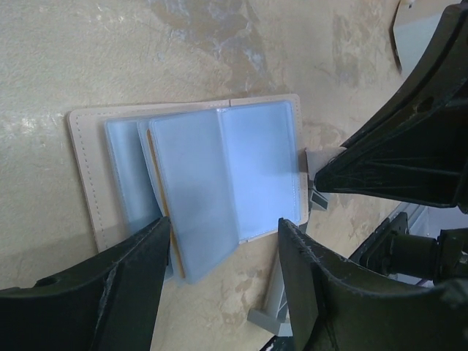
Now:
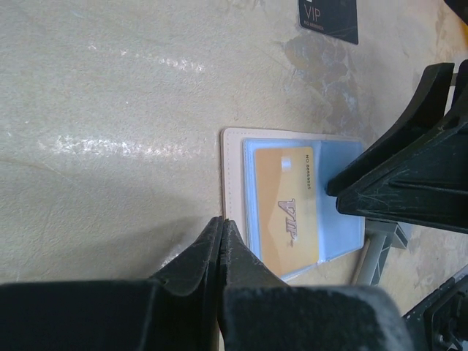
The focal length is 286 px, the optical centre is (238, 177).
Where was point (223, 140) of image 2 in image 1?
[72, 139]
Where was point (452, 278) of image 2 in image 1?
[387, 219]
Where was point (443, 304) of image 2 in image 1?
[378, 246]
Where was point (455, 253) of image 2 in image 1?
hidden
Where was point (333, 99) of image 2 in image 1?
[231, 59]
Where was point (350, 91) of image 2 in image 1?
[254, 47]
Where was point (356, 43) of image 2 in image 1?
out of view
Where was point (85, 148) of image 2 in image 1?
out of view
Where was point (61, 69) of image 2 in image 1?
out of view
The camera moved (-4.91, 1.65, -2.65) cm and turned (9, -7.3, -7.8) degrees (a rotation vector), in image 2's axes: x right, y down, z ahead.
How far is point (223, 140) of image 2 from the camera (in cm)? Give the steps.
Same point in image 1: (72, 139)
Lens distortion: small
With the camera's turn undone = (72, 139) rotated by (-9, 7.3, 7.8) degrees = (122, 167)
Shift in x = 122 - 223 = -101 px
Pixels from centre = 122 - 238 = -116 px
Depth = (focal length * move right - pixels from centre * move ahead) / shift = (286 * (-4.91) - (-116) * (-2.65)) / (-101) = (-1404.26 - 307.4) / (-101) = -1711.66 / (-101) = 16.9 cm
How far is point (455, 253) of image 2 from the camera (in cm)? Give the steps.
Same point in image 1: hidden, so can't triangulate
Depth ≈ 45.8 cm
